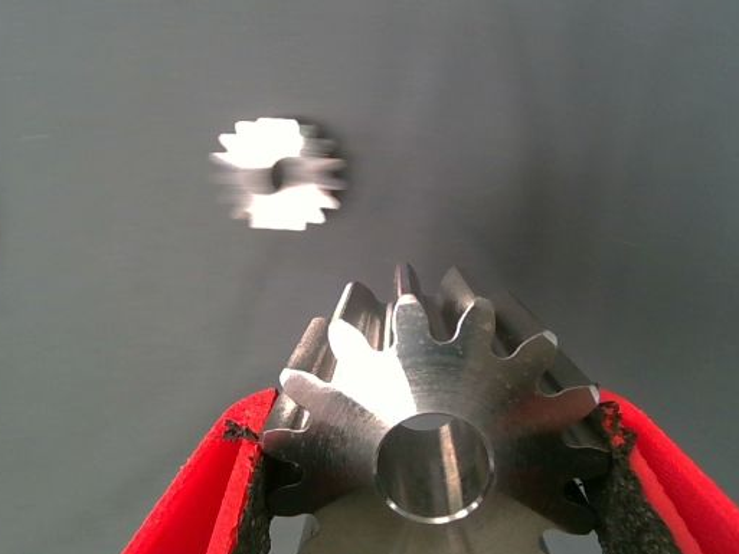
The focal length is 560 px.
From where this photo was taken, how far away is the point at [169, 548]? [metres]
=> about 0.064 metres
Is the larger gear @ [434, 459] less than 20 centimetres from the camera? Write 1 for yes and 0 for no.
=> 1
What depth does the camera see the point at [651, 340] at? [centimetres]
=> about 24.8 centimetres
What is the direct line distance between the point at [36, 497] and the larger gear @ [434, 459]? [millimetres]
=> about 278 millimetres
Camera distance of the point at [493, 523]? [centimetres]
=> about 8.2 centimetres
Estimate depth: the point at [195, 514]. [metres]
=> about 0.068 metres
